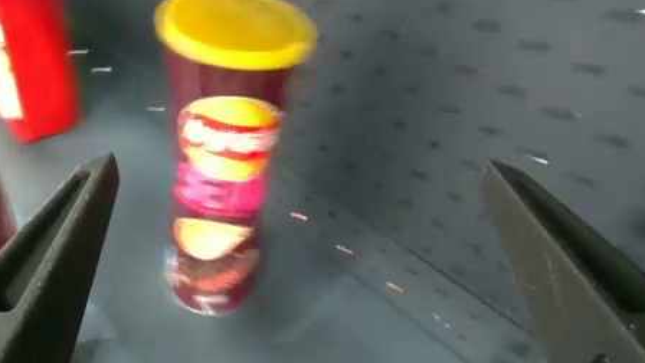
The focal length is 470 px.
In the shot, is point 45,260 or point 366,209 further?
point 366,209

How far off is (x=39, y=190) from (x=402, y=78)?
0.324 meters

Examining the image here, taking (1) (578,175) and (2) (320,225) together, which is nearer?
(1) (578,175)

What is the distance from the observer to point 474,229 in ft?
0.958

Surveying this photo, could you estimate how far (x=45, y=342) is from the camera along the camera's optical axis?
0.074 m

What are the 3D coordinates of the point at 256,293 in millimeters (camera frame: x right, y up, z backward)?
(-54, -90, -374)

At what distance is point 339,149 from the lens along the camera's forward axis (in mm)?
335

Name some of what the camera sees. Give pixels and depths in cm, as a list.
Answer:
- back can [225, 156]: 22.9 cm

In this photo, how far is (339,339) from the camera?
0.361m

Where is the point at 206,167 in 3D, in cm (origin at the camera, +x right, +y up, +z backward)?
(-6.0, 0.7, -23.6)

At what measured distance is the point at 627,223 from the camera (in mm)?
238

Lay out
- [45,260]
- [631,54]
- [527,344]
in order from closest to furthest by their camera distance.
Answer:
[45,260]
[631,54]
[527,344]

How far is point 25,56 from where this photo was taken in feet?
1.199

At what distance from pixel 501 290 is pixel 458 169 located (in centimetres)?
8.0

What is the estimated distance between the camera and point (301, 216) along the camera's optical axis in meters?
0.392

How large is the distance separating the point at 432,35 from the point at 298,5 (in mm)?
96

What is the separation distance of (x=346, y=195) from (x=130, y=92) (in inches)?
11.48

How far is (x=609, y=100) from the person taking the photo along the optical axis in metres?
0.222
